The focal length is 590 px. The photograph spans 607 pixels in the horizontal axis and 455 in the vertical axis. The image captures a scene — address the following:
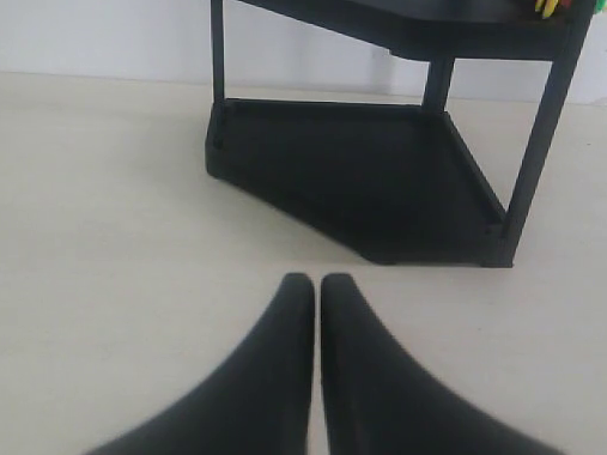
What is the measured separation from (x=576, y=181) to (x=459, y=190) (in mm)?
131

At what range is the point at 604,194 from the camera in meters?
0.517

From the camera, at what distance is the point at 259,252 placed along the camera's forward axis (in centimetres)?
43.8

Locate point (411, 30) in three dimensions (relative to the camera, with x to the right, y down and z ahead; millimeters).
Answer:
(61, -112, 327)

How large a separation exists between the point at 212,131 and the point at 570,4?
0.301 m

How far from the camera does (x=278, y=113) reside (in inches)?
23.04

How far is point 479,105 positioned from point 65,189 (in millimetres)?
446

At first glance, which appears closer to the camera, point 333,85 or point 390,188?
point 390,188

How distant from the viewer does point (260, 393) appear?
76 millimetres

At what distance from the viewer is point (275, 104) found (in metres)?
0.590

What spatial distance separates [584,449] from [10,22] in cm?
65.7

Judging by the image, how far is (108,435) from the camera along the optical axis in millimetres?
320

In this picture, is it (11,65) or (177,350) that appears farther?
(11,65)

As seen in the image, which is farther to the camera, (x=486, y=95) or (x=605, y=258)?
(x=486, y=95)

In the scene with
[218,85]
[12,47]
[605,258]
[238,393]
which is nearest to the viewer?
[238,393]

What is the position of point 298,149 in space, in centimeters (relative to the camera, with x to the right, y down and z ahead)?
(-0.4, -7.1, 52.9)

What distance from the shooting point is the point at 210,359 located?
356 millimetres

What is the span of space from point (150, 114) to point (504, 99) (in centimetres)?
40.0

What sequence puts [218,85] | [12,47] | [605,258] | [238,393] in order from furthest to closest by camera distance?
1. [12,47]
2. [218,85]
3. [605,258]
4. [238,393]

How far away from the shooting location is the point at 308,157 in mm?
518

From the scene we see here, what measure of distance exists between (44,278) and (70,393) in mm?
102

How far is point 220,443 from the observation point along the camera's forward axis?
63 millimetres

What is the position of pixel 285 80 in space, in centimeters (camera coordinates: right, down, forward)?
(-2.1, -16.8, 66.4)
